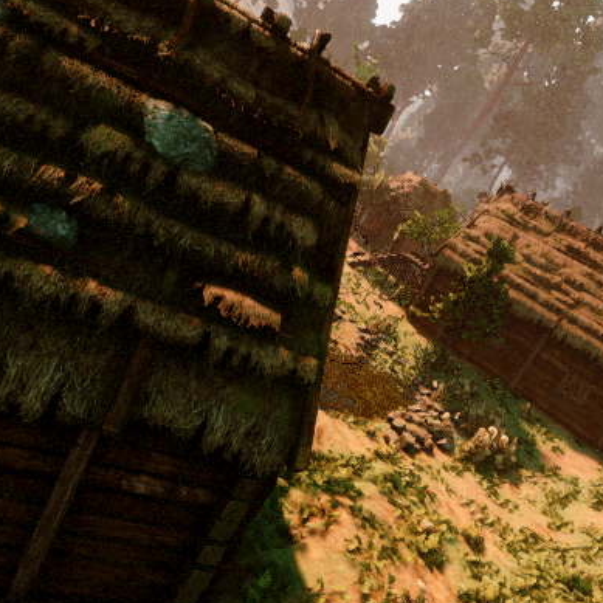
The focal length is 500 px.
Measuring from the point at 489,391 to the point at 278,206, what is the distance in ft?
55.0

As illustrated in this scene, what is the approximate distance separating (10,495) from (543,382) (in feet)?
64.4

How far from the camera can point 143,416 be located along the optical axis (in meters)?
5.66

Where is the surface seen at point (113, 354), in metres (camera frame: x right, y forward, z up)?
(-1.96, 5.64, -0.54)

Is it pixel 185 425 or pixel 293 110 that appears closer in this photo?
pixel 185 425

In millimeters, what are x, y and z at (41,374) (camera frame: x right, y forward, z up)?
(-2523, 5324, -698)

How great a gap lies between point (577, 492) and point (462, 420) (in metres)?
4.46

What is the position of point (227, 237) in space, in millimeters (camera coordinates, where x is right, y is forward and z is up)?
(-934, 6674, 856)

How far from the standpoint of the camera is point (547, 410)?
2020cm

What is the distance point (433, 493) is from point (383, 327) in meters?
9.94

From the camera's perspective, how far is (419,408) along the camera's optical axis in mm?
16968

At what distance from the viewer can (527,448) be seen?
1735 centimetres

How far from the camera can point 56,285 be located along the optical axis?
5.47 m

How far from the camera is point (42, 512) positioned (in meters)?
6.42

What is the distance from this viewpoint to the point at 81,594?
7139mm

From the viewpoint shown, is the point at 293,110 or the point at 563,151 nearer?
the point at 293,110

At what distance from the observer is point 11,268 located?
17.6ft

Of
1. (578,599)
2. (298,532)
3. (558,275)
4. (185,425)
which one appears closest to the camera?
(185,425)

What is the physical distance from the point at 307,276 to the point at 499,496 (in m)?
11.2

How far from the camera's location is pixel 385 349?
21.0 meters

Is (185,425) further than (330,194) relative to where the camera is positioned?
No

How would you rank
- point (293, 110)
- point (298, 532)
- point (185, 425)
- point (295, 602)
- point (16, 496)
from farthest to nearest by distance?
point (298, 532)
point (295, 602)
point (293, 110)
point (16, 496)
point (185, 425)

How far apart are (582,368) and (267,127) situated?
17.8 meters
